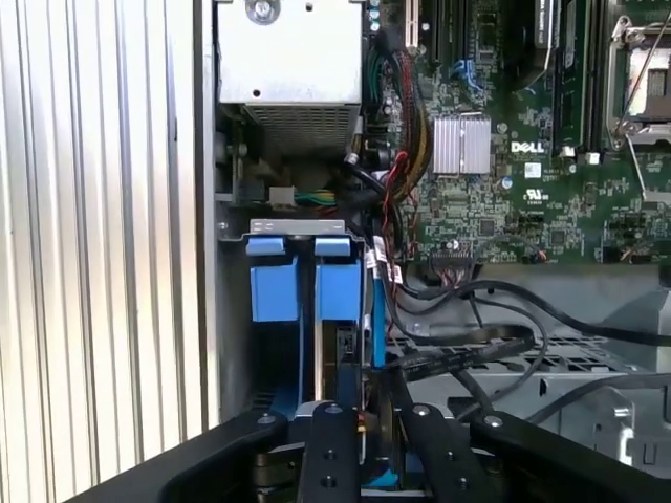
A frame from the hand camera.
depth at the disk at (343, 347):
0.20 m
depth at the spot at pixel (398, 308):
0.35 m
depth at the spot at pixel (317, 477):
0.08 m
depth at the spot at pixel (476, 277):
0.34 m
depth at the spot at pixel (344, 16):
0.18 m
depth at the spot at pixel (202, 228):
0.18 m
